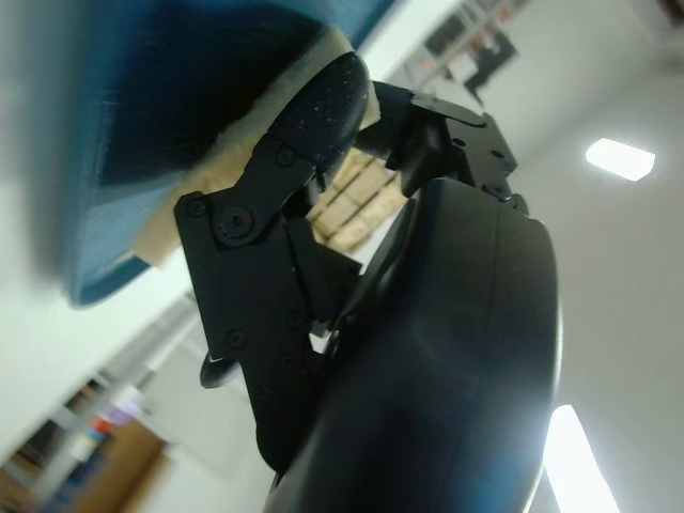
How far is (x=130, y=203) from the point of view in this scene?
139mm

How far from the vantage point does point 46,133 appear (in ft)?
0.274

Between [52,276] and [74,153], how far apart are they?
85 mm

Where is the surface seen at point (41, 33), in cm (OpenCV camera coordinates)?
(-5.9, -4.4, 6.3)

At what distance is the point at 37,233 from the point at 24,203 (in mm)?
22

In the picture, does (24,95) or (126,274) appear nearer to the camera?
(24,95)

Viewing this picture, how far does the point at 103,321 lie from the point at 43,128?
0.246 metres

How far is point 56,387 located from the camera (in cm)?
30.7

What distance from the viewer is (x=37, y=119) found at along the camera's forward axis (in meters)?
0.078

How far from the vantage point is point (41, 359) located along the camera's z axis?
21.4cm

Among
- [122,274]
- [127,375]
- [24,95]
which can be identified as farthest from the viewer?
[127,375]

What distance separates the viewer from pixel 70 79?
3.02 inches

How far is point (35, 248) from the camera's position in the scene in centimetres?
12.0

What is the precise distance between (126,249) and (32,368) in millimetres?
123

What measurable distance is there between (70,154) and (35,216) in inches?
1.15

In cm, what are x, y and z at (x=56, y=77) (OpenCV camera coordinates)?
(-6.4, -4.1, 7.3)

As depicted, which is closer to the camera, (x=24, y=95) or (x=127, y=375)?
(x=24, y=95)

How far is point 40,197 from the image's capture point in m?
0.101

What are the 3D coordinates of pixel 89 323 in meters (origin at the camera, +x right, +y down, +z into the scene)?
(-0.186, 0.056, 0.245)

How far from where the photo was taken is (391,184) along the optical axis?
135.71 inches

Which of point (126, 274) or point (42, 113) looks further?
point (126, 274)

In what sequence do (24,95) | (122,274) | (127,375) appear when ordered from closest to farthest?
(24,95)
(122,274)
(127,375)
